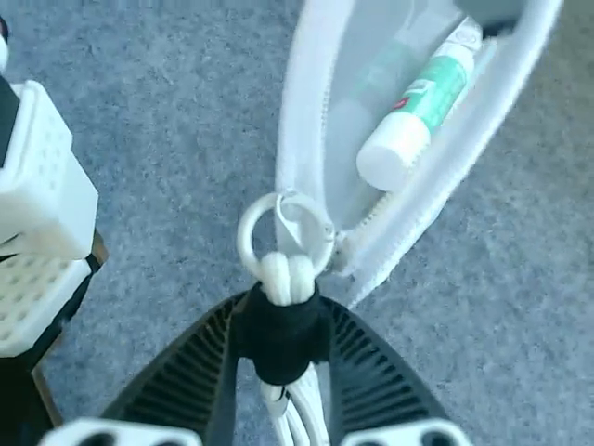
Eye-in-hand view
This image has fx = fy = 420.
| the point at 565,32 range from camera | 38.8 cm |
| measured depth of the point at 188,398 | 8.5 cm |
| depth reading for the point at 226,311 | 11.9 cm |
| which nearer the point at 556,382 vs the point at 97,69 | the point at 556,382 |
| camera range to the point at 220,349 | 10.1 cm |
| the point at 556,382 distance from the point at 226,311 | 20.9 cm |
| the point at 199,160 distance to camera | 27.1 cm |
